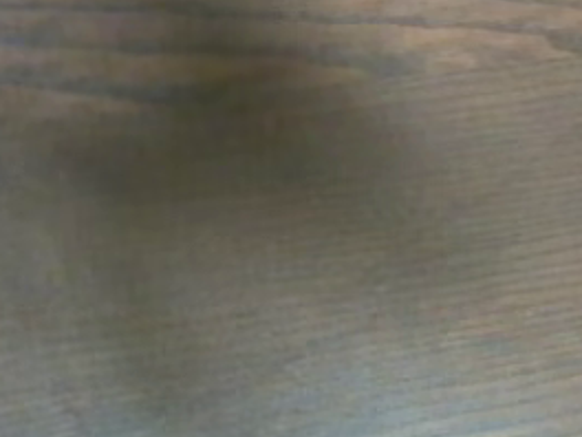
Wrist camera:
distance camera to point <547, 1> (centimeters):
30.3
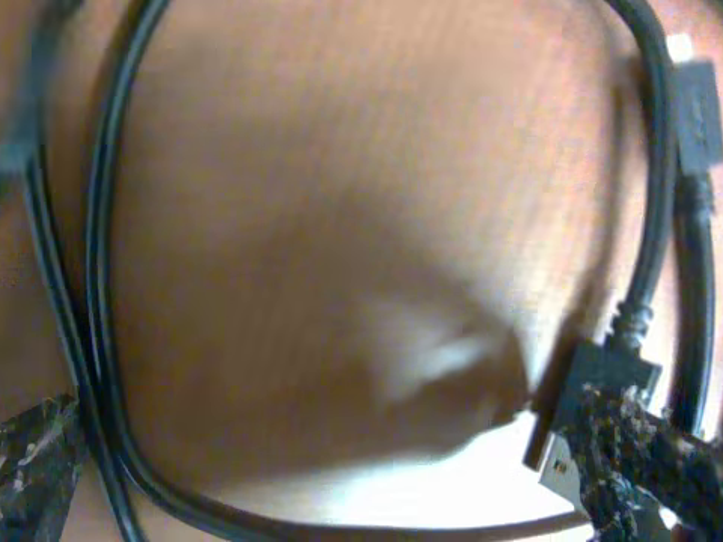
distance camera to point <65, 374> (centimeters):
8.9
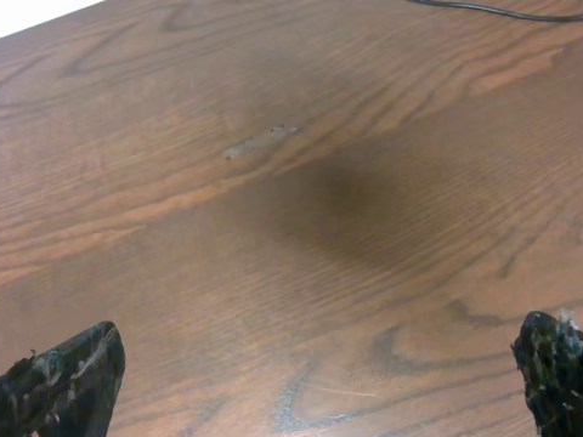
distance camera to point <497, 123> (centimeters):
39.0
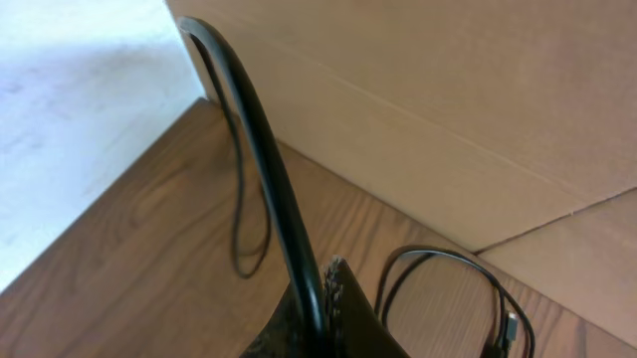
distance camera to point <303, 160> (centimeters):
41.8
